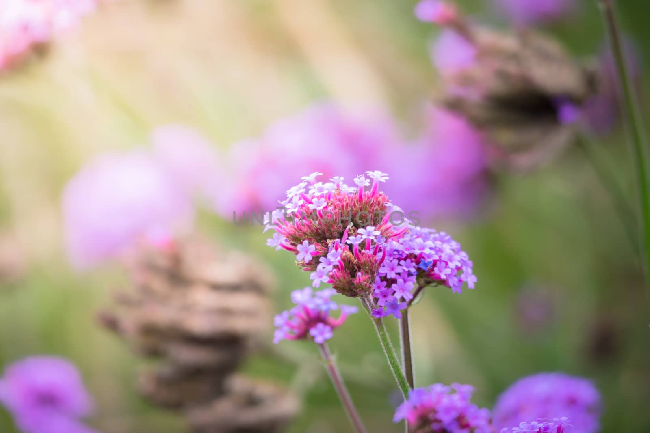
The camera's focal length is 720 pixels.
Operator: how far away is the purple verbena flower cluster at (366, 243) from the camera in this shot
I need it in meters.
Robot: Around 0.165 m
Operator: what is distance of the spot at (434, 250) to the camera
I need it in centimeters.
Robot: Around 16.3 cm
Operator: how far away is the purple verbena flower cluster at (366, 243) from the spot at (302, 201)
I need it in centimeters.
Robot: Around 1.8 cm
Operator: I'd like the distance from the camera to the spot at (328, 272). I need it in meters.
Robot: Around 0.165 m
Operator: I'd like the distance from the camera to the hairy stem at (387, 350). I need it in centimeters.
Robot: Around 16.3 cm
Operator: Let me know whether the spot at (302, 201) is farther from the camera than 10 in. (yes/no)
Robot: No
